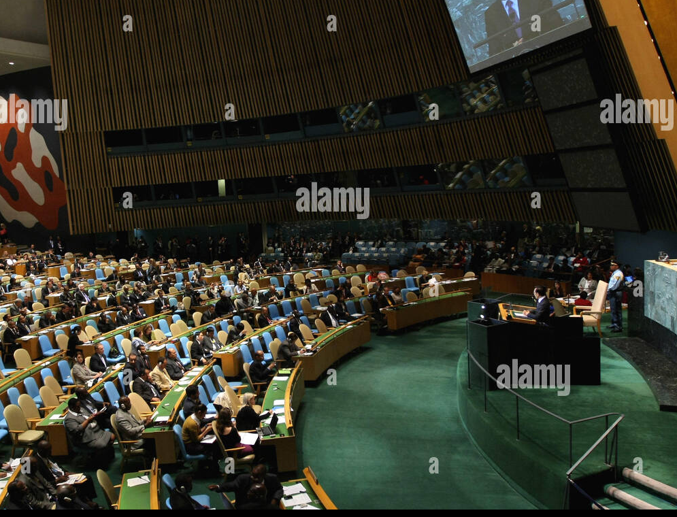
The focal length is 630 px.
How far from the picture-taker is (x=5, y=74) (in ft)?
87.3

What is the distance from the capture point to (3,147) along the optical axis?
89.7ft

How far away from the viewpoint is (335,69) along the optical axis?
1998cm

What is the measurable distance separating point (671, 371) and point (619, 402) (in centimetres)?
114

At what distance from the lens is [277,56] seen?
2073 cm

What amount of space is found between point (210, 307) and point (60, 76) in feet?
46.8

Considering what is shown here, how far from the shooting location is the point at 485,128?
1670 cm

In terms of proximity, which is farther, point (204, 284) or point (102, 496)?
point (204, 284)

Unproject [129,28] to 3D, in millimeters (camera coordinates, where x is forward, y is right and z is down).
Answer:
(22016, -7419, -8150)

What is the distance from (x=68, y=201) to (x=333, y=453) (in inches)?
764

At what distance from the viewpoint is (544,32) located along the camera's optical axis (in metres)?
11.4

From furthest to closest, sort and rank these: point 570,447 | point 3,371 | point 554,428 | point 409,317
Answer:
point 409,317
point 3,371
point 554,428
point 570,447

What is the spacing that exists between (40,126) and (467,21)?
63.1ft

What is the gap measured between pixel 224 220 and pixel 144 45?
692 cm

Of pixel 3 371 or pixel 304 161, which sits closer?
pixel 3 371

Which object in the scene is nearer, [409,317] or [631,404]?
[631,404]

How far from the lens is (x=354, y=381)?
11173 mm

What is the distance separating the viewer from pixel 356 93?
1979cm

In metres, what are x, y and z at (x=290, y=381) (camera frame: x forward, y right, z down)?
(9.23, -0.70, 1.79)

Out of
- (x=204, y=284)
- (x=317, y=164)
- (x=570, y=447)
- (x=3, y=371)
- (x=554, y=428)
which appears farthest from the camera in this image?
(x=317, y=164)

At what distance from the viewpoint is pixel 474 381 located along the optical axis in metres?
9.17

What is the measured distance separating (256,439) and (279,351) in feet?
10.1

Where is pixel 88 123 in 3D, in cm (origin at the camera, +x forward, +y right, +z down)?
(2308, -925, -500)
